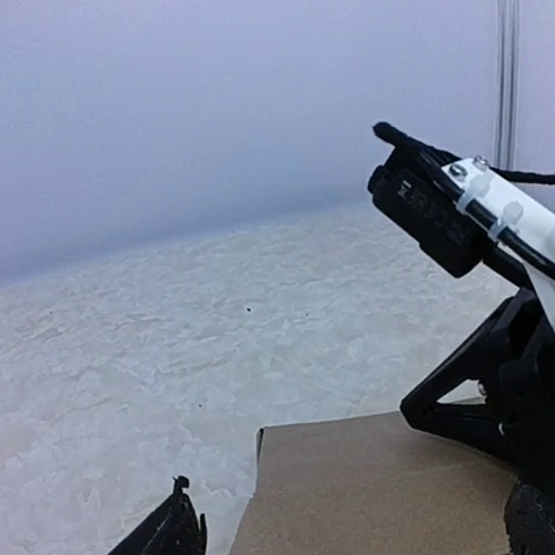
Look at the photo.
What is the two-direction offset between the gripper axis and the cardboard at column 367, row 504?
right by 0.008 m, down by 0.087 m
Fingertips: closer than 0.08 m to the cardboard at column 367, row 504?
no
